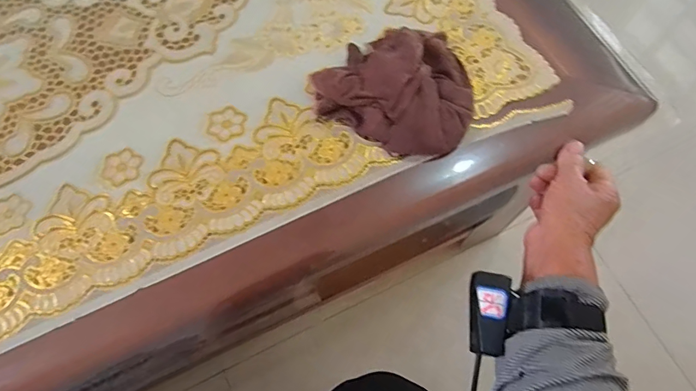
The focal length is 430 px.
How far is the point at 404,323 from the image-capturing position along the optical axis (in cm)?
85.0

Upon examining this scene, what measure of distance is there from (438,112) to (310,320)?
22.24 inches

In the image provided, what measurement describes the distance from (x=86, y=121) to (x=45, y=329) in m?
0.222

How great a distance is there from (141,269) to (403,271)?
1.911ft

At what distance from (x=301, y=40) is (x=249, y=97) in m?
0.097

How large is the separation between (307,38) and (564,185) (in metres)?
0.329

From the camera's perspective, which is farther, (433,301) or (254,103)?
(433,301)

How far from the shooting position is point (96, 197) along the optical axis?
0.444 metres

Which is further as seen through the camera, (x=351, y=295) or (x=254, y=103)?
(x=351, y=295)

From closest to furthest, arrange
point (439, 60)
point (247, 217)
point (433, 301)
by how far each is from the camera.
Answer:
point (247, 217), point (439, 60), point (433, 301)

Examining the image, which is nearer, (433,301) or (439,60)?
(439,60)

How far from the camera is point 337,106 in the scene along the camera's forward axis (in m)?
0.463

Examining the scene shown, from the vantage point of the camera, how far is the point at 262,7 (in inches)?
21.09

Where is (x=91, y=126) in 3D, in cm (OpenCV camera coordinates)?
(-28.3, -7.6, 47.8)

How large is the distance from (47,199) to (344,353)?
601 millimetres

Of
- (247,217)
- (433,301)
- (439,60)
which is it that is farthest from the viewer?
(433,301)

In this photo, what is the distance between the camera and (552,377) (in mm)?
307

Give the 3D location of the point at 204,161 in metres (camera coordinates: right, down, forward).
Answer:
(-0.152, -0.036, 0.458)

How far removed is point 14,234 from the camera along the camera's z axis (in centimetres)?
43.2

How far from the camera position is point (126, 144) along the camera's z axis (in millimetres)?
469

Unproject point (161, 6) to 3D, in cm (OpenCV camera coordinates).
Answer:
(-23.0, -23.4, 53.9)

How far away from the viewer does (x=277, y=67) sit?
19.78 inches

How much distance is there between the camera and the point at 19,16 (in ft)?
1.755
